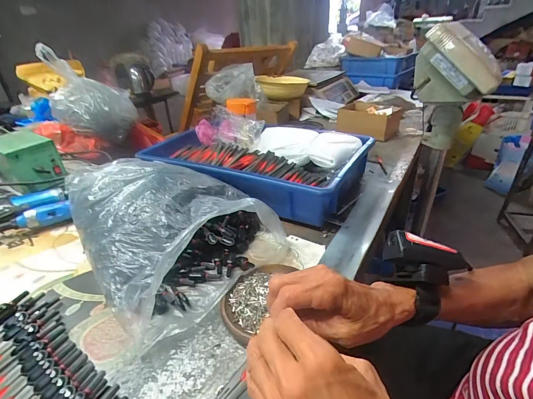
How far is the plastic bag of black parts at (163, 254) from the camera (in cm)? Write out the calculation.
Endpoints: (106, 302), (277, 215)
Physical size ≈ 29.5 cm
Size in the image = sqrt((277 - 106)^2 + (302 - 215)^2) = 192 px
Focal length ≈ 300 px
Depth = focal length * physical size / size in the image = 300 * 29.5 / 192 = 46.1 cm
